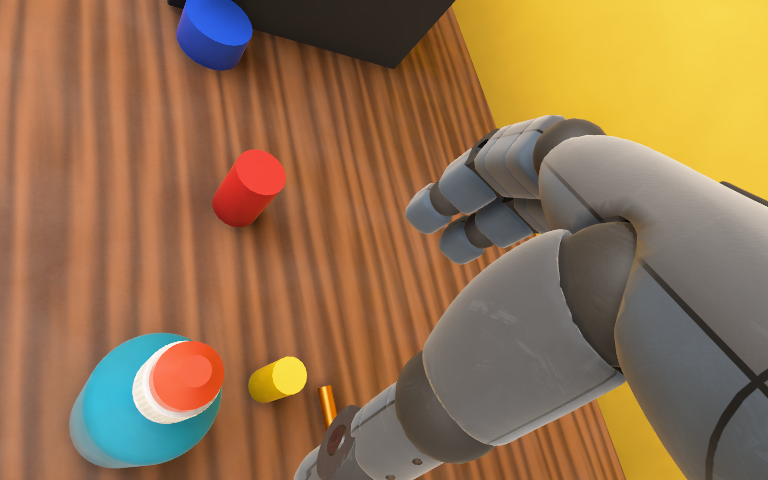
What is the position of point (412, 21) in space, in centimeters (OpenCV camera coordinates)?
(2.8, -21.8, 45.5)

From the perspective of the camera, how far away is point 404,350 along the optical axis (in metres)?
0.38

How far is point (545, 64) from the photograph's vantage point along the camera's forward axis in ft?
2.88

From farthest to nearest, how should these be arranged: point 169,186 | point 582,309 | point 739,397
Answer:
point 169,186
point 582,309
point 739,397

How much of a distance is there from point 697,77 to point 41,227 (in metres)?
0.82

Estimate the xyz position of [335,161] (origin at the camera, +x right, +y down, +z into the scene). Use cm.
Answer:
(-4.4, -7.1, 41.2)

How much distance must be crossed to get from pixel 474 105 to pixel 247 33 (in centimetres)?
31.9

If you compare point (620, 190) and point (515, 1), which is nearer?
point (620, 190)

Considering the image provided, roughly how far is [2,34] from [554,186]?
1.182 ft

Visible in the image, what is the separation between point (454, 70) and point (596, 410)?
44.2cm

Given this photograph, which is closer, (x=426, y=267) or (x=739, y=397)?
(x=739, y=397)

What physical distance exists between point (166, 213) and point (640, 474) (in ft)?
2.72

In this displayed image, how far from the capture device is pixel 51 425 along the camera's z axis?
23.0 cm

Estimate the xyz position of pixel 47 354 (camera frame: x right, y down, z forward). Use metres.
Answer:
(-0.178, 0.060, 0.240)

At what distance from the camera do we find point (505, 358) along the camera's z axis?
7.2cm

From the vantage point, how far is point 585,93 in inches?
32.17

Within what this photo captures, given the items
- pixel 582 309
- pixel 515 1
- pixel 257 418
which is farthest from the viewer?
pixel 515 1

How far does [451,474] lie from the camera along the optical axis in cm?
35.5

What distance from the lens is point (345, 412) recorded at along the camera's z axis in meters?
0.11

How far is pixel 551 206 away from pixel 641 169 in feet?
0.06

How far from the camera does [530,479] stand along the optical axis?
0.40 m

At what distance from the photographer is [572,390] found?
0.231ft

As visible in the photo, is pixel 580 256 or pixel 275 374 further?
pixel 275 374
